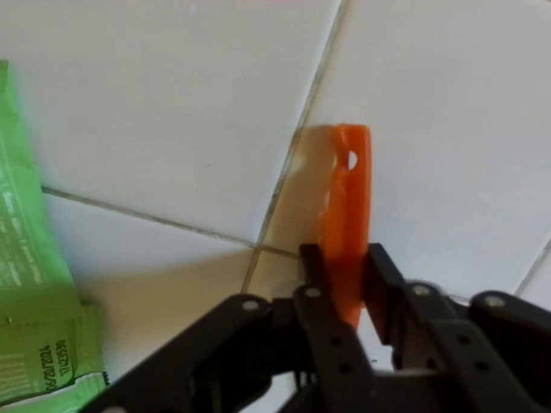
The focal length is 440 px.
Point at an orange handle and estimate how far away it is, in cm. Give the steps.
Location: (345, 218)
Opposite edges: (320, 224), (368, 227)
Apparent span = √((368 - 320)² + (227 - 224)²) = 48 px
Real span ≈ 1.7 cm
Depth = focal length × real span / apparent span = 440 × 1.7 / 48 = 15.6 cm
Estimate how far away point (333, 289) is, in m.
0.162
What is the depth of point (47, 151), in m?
0.162
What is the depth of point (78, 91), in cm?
15.3
